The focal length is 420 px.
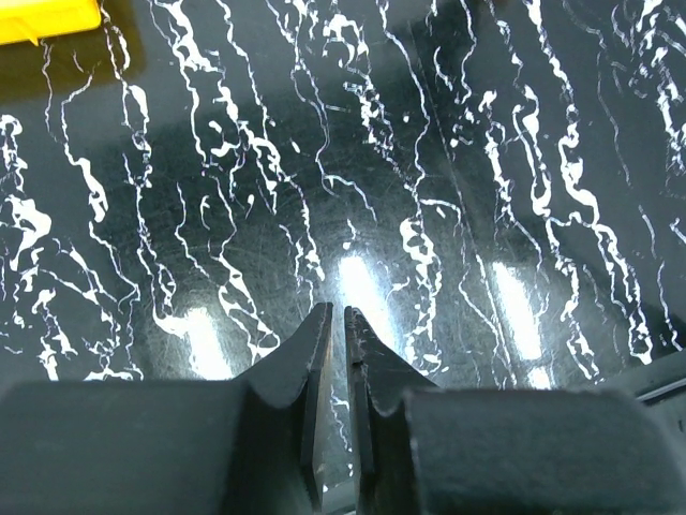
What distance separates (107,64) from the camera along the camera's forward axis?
340mm

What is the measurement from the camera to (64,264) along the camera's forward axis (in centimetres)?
33.2

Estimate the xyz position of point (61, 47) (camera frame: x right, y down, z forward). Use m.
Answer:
(-0.229, -0.173, 0.335)

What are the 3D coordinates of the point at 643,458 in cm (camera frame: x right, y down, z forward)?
(2.2, 1.5, 3.1)

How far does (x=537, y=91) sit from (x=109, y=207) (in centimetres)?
39.5

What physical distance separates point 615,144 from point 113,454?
484 millimetres

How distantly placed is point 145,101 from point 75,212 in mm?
107

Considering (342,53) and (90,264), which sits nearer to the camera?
(90,264)

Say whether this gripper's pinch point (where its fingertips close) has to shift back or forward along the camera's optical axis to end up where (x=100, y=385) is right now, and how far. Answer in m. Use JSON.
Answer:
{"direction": "back", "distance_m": 0.115}

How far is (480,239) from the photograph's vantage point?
38.2 centimetres

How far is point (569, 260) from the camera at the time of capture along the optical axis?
39.4 cm

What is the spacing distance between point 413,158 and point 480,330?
0.168 m

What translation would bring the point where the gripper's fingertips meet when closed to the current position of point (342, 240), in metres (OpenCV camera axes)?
(0.000, -0.037, 0.215)

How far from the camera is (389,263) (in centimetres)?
36.9

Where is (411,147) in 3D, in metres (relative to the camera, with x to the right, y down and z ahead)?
(0.059, -0.102, 0.374)

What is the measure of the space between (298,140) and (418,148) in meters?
0.107

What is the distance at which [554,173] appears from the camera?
39.3cm

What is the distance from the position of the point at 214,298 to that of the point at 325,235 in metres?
0.107

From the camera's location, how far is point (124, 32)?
1.123ft

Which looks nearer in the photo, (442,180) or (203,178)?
(203,178)

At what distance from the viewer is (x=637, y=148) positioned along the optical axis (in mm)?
406

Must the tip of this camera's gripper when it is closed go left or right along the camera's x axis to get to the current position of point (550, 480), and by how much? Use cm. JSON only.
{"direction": "right", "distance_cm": 1.7}

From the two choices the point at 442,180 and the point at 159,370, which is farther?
the point at 442,180

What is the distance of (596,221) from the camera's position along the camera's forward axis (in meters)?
0.398

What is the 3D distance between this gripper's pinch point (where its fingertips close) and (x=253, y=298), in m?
0.217
